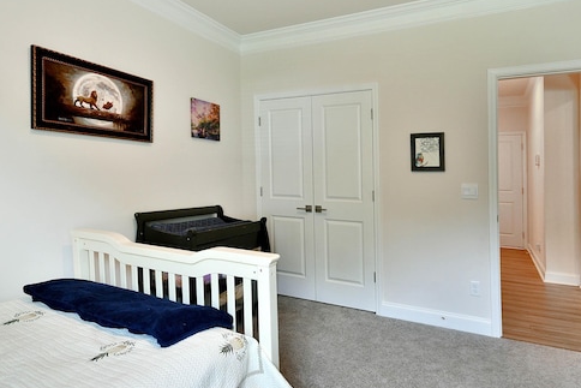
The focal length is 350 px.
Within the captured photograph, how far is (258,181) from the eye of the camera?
3612 mm

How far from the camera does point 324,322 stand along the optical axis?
2.97 metres

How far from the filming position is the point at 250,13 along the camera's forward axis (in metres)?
2.92

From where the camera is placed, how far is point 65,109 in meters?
1.98

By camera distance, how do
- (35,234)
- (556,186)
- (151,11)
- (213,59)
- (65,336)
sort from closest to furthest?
1. (65,336)
2. (35,234)
3. (151,11)
4. (213,59)
5. (556,186)

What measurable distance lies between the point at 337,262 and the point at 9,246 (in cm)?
245

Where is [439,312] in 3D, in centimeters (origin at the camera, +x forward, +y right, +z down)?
(291, 122, 96)

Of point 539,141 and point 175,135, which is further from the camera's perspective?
point 539,141

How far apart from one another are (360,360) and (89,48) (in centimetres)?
264

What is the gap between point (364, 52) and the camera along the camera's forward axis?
3051 mm

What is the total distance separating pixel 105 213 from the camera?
2243mm

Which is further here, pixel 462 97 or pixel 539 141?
pixel 539 141

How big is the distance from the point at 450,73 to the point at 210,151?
2.11m

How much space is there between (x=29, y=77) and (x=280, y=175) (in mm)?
2164

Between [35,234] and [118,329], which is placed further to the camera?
[35,234]

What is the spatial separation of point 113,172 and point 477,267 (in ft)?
9.02

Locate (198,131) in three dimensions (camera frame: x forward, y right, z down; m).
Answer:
(2.99, -0.79, -0.54)

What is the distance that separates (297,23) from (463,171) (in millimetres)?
1922

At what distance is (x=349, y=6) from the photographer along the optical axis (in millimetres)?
2824

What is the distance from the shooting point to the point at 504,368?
89.6 inches

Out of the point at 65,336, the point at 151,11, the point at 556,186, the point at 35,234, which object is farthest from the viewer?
the point at 556,186

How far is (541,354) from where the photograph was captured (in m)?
2.43

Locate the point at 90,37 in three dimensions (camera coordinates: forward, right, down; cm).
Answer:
(213, -124, -97)
